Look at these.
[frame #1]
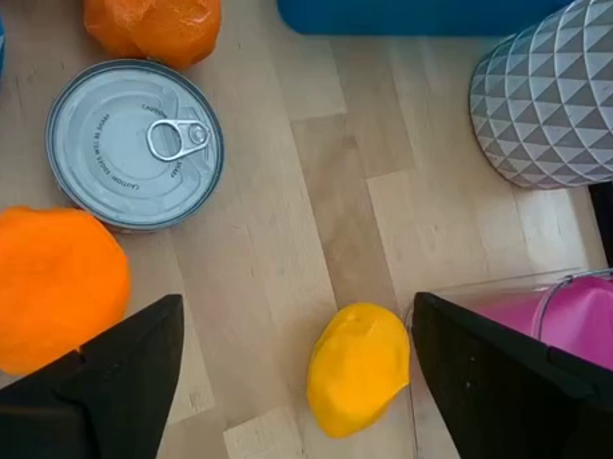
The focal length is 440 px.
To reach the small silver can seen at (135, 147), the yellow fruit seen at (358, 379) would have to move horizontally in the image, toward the left.
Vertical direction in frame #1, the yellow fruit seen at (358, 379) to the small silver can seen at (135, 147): up.
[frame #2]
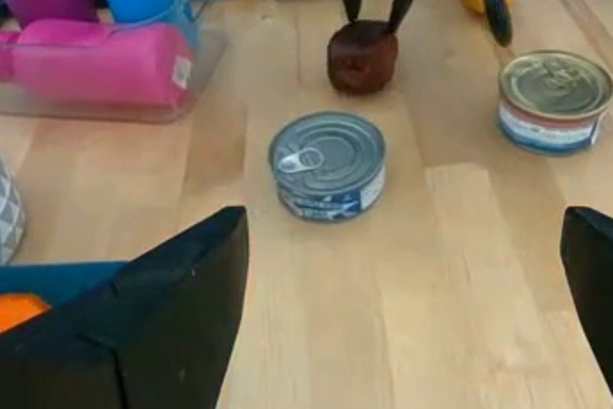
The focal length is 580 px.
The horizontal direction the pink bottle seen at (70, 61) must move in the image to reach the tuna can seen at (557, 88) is right.
